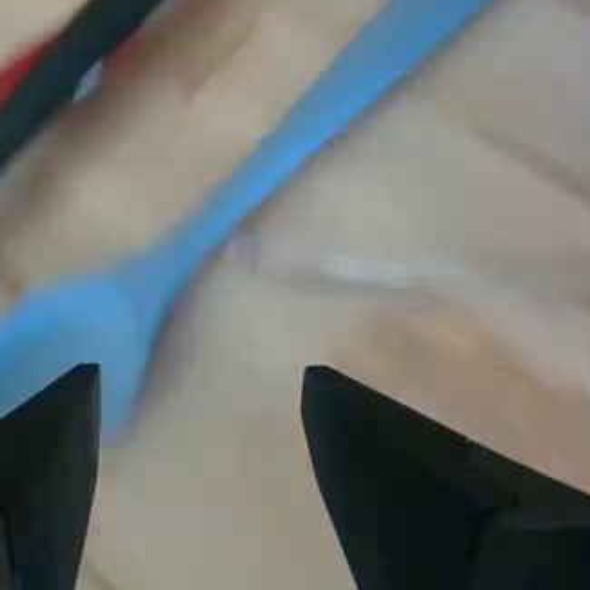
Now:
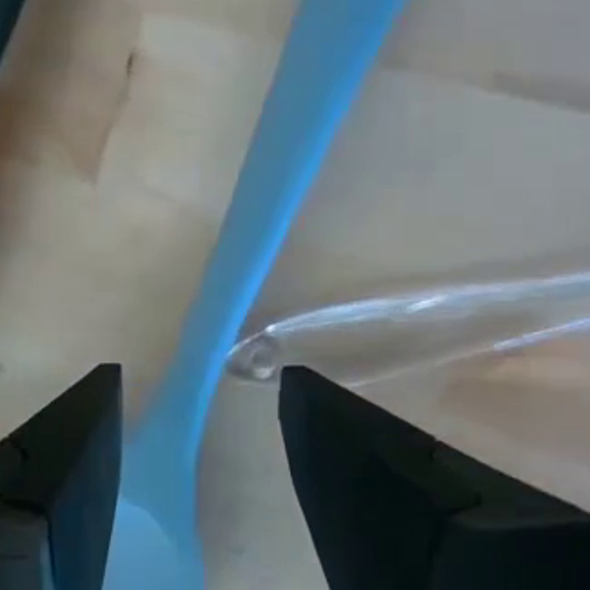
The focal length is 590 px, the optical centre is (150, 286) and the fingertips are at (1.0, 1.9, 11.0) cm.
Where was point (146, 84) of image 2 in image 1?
[245, 56]
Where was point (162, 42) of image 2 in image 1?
[267, 33]
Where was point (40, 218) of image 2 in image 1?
[146, 115]
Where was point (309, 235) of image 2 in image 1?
[310, 180]
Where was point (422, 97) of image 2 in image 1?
[427, 122]
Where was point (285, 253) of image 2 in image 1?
[288, 189]
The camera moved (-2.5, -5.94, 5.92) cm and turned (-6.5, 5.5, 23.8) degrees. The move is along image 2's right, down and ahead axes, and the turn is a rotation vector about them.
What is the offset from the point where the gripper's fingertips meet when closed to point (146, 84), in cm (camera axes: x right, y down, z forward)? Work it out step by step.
In image 1: (245, 56)
Lens distortion: small
Without the rotation = (245, 56) rotated by (6.5, -5.5, -23.8) degrees = (73, -31)
Shift in y = -31 - 84 = -115 px
Pixels from centre = -31 - 286 = -317 px
Depth = (focal length × move down - pixels from centre × move ahead) / shift = (590 × (-5.94) - (-317) × 5.92) / (-115) = (-3504.6 - (-1876.64)) / (-115) = -1627.96 / (-115) = 14.2 cm
Right of the camera = (x - centre x) × depth / focal length = (146 - 150) × 14.2 / 590 = -0.1 cm
Down from the camera = (y - centre y) × depth / focal length = (84 - 286) × 14.2 / 590 = -4.9 cm
Offset = (right, down, depth) - fingertips = (-0.1, -4.9, 14.2) - (1.0, 1.9, 11.0) = (-1.1, -6.8, 3.2) cm
Between the fingers? no
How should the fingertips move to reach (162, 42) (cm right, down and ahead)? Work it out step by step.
In image 1: (267, 33)
Lens distortion: small
Without the rotation = (267, 33) rotated by (6.5, -5.5, -23.8) degrees = (84, -63)
Shift in y = -63 - 42 = -105 px
Pixels from centre = -63 - 286 = -349 px
Depth = (focal length × move down - pixels from centre × move ahead) / shift = (590 × (-5.94) - (-349) × 5.92) / (-105) = (-3504.6 - (-2066.08)) / (-105) = -1438.52 / (-105) = 13.7 cm
Right of the camera = (x - centre x) × depth / focal length = (162 - 150) × 13.7 / 590 = 0.3 cm
Down from the camera = (y - centre y) × depth / focal length = (42 - 286) × 13.7 / 590 = -5.7 cm
Offset = (right, down, depth) - fingertips = (0.3, -5.7, 13.7) - (1.0, 1.9, 11.0) = (-0.7, -7.6, 2.7) cm
Between the fingers? no
